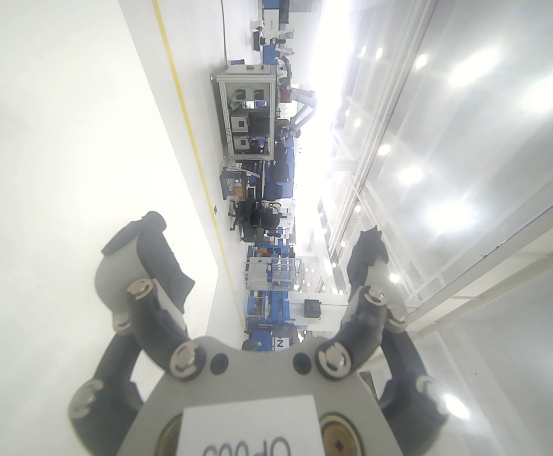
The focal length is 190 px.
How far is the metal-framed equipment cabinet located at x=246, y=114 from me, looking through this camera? Around 10.4 ft.
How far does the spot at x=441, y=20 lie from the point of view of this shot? Maybe 12.4 ft.
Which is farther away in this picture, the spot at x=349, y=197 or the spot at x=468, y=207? The spot at x=349, y=197 sits farther back.
